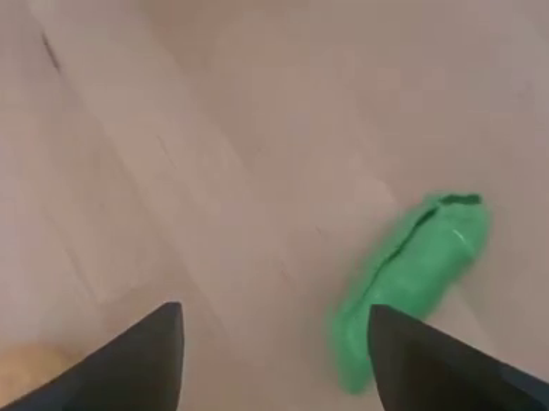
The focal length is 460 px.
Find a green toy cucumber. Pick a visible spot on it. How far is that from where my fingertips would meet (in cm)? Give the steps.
Where the fingertips would meet: pixel (285, 328), depth ≈ 10.9 cm
Green toy cucumber: pixel (431, 247), depth ≈ 17.4 cm
Ahead = object depth - fingertip depth = 17.4 - 10.9 = 6.5 cm
Right of the fingertips ≈ 6.2 cm
Down from the fingertips ≈ -2.0 cm
Straight-line distance = √(ahead² + right² + down²) = √(6.5² + 6.2² + (-2.0)²) = 9.2 cm
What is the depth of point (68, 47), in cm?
23.5
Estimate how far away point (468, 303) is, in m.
0.20
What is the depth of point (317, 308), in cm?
20.6
